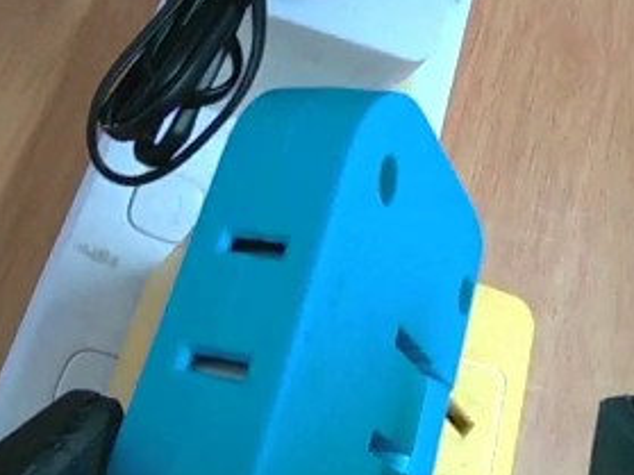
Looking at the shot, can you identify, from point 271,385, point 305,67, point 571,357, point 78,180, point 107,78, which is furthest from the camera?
point 571,357

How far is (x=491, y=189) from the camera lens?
10.37 inches

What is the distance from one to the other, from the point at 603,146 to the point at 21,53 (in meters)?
0.177

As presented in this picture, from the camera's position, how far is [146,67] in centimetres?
13.9

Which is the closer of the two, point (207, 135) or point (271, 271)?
point (271, 271)

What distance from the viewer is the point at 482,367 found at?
14.7 centimetres

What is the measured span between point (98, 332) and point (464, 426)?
8.1cm

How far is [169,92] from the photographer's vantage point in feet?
0.453

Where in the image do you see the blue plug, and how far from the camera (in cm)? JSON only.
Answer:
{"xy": [296, 364], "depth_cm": 8.4}

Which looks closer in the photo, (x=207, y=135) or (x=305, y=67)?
(x=207, y=135)

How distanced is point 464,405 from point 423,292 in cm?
4.1

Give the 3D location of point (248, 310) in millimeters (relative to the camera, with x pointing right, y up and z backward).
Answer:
(-6, -7, -86)

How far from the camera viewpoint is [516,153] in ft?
0.885

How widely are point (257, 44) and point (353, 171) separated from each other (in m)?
0.059

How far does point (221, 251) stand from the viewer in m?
0.090

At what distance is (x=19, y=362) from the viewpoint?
0.597 feet

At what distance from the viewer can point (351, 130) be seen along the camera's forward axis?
0.091 meters

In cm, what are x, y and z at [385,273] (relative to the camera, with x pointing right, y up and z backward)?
(0.8, -0.4, -9.9)
